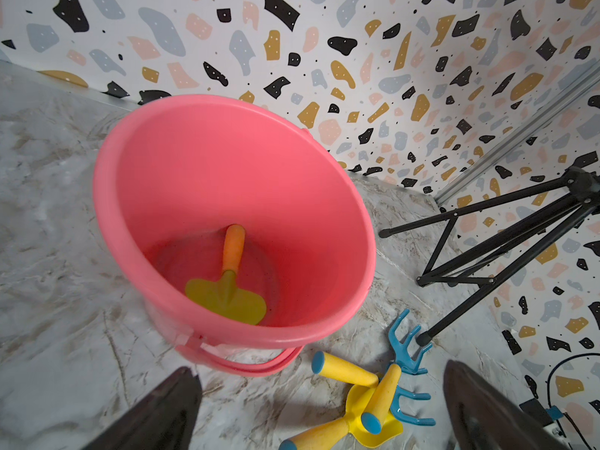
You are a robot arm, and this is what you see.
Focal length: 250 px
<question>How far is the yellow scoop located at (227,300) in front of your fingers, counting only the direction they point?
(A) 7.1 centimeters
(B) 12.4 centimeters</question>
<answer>B</answer>
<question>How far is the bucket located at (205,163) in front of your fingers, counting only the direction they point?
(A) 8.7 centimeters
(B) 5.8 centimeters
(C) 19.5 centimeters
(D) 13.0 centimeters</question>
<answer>C</answer>
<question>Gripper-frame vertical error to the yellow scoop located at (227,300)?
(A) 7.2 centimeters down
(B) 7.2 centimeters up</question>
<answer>A</answer>
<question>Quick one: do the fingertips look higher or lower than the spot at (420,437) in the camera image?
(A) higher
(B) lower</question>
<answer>A</answer>
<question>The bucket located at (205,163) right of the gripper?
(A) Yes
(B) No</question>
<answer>B</answer>
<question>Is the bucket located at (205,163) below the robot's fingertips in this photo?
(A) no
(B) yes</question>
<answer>A</answer>
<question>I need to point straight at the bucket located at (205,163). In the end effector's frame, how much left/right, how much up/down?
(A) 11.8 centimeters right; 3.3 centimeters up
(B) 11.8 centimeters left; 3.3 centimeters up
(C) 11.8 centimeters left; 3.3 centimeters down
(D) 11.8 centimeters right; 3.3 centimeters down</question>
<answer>B</answer>
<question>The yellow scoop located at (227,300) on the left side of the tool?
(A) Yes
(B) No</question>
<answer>A</answer>
